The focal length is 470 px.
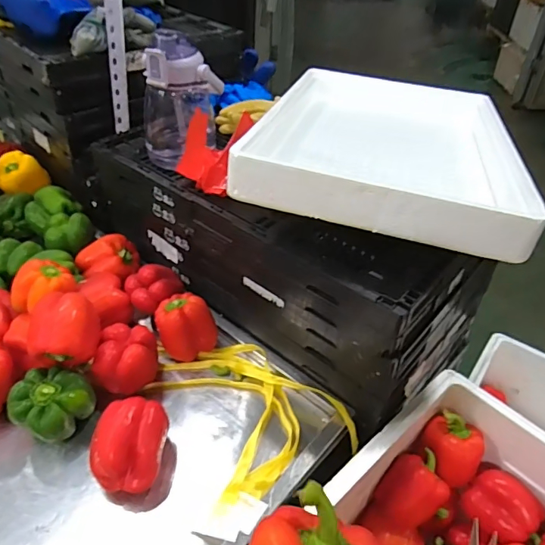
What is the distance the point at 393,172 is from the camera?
25.26 inches

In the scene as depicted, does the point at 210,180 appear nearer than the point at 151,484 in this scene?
No

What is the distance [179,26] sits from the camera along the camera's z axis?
1.006 m

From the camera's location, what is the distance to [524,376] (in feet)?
3.871

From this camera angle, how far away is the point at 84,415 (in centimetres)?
61.6

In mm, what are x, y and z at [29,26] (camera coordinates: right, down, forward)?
(-433, -437, 828)

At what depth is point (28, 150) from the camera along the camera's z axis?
107.7 centimetres

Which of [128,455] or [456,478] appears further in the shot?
[456,478]

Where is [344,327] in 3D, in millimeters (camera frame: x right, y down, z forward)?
(89, 67, 573)

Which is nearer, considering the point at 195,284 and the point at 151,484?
the point at 151,484

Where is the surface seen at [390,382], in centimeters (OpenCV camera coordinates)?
(14.7, 13.7, 58.0)

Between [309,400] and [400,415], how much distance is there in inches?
5.06

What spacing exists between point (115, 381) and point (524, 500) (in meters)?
0.588

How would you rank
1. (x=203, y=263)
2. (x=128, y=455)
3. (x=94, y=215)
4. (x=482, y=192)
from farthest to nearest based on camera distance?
1. (x=94, y=215)
2. (x=203, y=263)
3. (x=482, y=192)
4. (x=128, y=455)

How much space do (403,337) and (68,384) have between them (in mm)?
434

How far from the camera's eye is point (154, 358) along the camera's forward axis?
690 mm

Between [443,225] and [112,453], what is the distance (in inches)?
17.97

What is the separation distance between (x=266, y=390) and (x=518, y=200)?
1.352ft

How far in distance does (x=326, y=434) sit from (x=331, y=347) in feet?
0.380

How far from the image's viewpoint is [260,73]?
1014mm

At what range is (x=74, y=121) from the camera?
2.662 ft

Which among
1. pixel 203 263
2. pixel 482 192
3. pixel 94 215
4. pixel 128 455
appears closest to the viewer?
pixel 128 455

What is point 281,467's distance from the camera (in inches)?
23.45
